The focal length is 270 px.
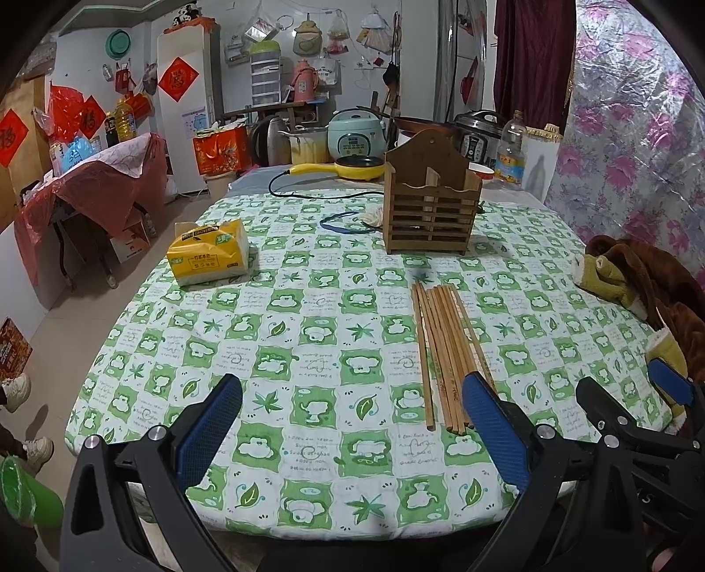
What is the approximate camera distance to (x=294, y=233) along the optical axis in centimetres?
47.2

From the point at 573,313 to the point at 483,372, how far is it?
0.223 meters

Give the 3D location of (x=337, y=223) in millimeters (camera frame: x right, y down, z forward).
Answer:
(-31, -144, 497)

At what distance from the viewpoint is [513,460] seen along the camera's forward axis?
62 mm

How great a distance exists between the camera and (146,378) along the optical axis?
0.242 m

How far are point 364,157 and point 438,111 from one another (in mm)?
1701

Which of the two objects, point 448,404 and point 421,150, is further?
point 421,150

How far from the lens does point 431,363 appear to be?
27.7 cm

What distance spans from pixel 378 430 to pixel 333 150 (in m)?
0.948

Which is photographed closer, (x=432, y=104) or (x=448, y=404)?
(x=448, y=404)

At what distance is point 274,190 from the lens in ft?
2.178

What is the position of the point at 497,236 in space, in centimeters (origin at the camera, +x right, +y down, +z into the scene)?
(29.1, -12.9, 48.6)

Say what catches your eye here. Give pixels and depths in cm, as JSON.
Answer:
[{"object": "chopsticks", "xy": [445, 352], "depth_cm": 28.3}, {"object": "tabletop", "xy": [309, 352], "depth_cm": 28.8}]

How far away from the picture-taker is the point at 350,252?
0.429 m

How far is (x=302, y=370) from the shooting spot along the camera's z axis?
0.885ft

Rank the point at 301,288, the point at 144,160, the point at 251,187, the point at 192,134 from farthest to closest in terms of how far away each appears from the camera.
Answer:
the point at 192,134
the point at 144,160
the point at 251,187
the point at 301,288

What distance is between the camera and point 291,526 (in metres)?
0.153

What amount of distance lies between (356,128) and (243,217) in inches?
22.07
